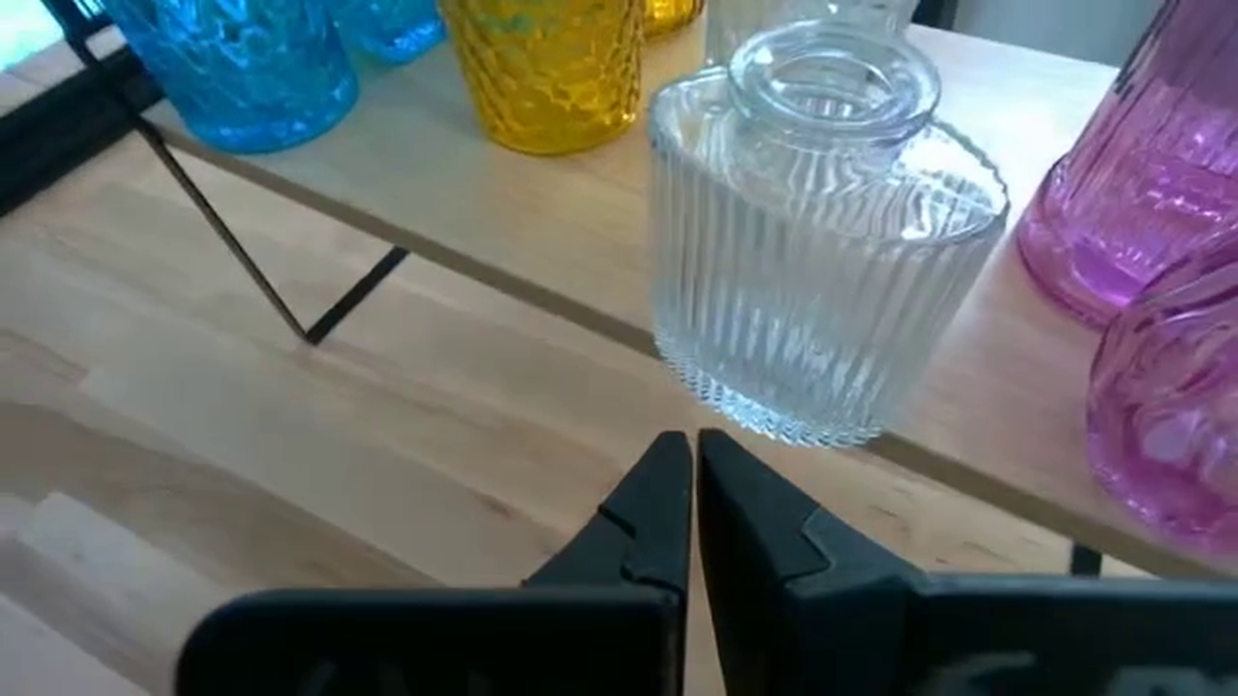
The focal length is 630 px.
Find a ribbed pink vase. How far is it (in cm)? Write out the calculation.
Position in the image: (1163, 395)
Edges: (1162, 275), (1162, 530)
Size in pixels = 530 - 275 = 255 px
True size ≈ 5.3 cm
Distance from the camera = focal length · true size / size in pixels = 630 · 5.3 / 255 = 13.1 cm
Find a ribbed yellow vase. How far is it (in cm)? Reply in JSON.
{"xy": [548, 51], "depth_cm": 18.8}
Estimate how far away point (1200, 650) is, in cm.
3.5
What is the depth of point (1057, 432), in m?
0.149
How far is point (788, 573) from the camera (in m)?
0.060
